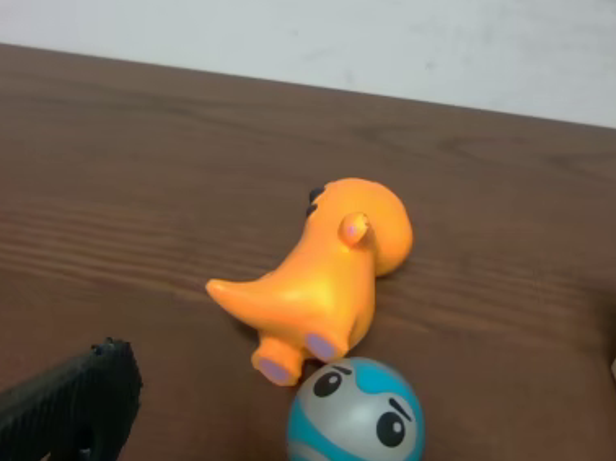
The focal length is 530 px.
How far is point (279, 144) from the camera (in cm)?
49.1
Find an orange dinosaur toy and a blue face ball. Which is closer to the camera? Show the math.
Orange dinosaur toy: at (305, 303), depth ~ 25.6 cm
Blue face ball: at (356, 416), depth ~ 20.6 cm
Comparison: 20.6 < 25.6
Answer: blue face ball
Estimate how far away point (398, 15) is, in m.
0.561
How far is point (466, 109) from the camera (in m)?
0.605
